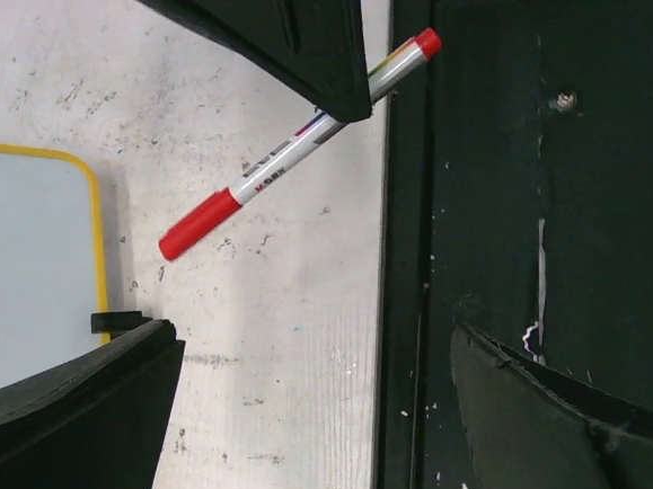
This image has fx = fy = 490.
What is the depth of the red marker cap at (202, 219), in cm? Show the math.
Actual span ≈ 3.9 cm
Edge pixels: (161, 252), (232, 196)
Span in pixels = √((232 − 161)² + (252 − 196)²) = 90 px
Depth = focal length × actual span ÷ span in pixels = 490 × 3.9 ÷ 90 = 21.2 cm
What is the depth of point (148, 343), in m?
0.124
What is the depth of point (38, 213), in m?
0.316
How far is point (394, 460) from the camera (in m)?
0.279
